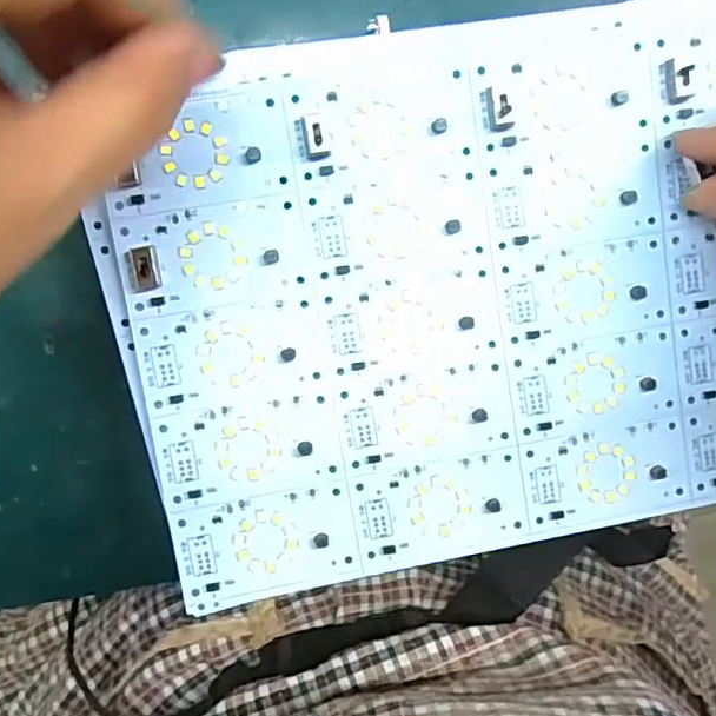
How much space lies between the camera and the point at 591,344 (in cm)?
22.8

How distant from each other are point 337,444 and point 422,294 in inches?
2.26

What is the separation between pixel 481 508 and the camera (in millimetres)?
230

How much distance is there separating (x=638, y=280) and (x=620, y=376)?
1.31 inches

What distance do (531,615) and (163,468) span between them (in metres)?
0.186

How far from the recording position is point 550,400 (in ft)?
0.753

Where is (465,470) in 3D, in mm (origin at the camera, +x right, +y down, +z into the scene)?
(37, 39, 229)

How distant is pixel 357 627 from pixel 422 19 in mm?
260

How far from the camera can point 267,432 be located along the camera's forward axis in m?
0.219

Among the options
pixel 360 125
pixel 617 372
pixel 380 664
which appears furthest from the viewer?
pixel 380 664

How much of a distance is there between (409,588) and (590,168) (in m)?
0.193

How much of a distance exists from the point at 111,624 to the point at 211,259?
213mm

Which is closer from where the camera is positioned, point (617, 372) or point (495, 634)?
point (617, 372)

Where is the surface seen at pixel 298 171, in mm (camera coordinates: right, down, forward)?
(-19, -59, 209)

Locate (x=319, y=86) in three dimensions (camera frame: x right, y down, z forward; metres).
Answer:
(-0.012, -0.085, 0.206)

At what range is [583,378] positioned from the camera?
23.0 cm

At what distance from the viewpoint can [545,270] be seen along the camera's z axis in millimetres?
223

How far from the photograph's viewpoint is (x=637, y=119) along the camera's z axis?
0.219m

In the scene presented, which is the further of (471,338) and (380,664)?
(380,664)

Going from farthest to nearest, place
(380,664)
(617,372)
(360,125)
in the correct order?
(380,664), (617,372), (360,125)

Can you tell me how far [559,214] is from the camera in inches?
8.70

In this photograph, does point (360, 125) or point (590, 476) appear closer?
point (360, 125)

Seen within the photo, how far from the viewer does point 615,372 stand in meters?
0.231
